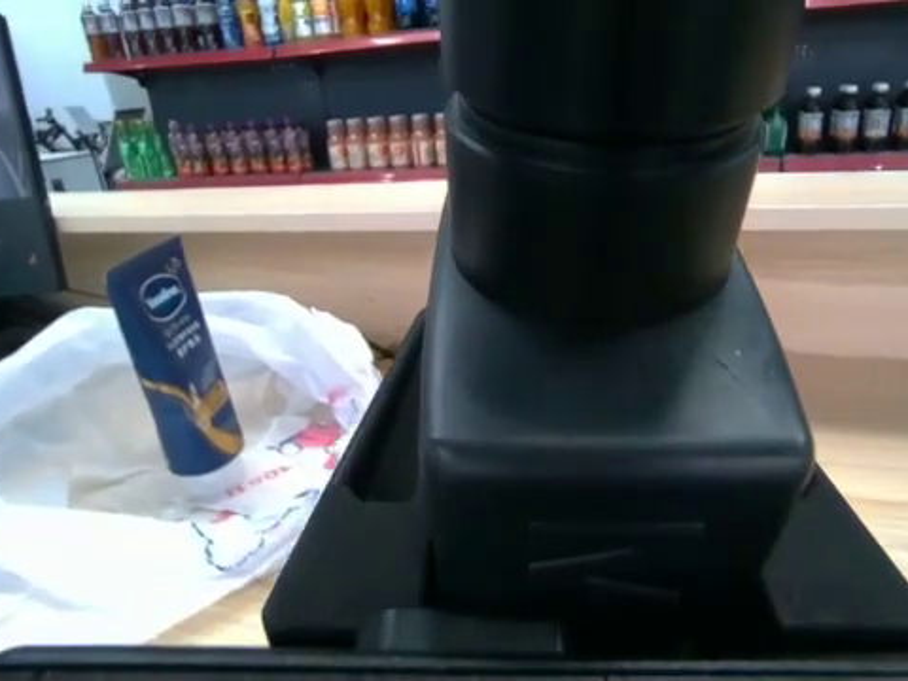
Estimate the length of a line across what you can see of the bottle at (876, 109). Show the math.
Real size ≈ 18.1 cm
Opposite edges: (876, 82), (876, 150)
Size in pixels = 150 - 82 = 68 px
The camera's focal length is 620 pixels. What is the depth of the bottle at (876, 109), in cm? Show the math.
Distance from the camera = focal length · real size / size in pixels = 620 · 18.1 / 68 = 165.0 cm
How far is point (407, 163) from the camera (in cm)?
206.5
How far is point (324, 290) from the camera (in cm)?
75.7
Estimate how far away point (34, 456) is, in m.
0.466
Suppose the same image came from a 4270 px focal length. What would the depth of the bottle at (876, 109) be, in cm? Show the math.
Distance from the camera = focal length · real size / size in pixels = 4270 · 18.1 / 68 = 1136.6 cm
